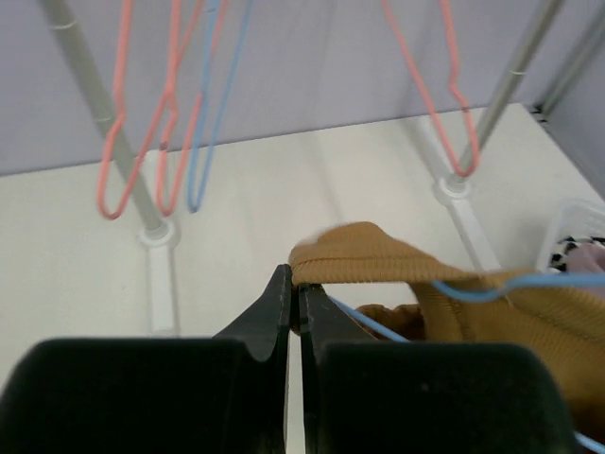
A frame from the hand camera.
Along the viewing direction, how far away is the surface at 104,39? Answer: 52.1 cm.
which one closer to camera, the surface at 60,137 or the surface at 500,141? Answer: The surface at 60,137.
Estimate depth: the surface at 269,72. Answer: 62.7 cm.
What distance is there between the surface at 392,130 and the surface at 104,39? Answer: 53.7 cm.
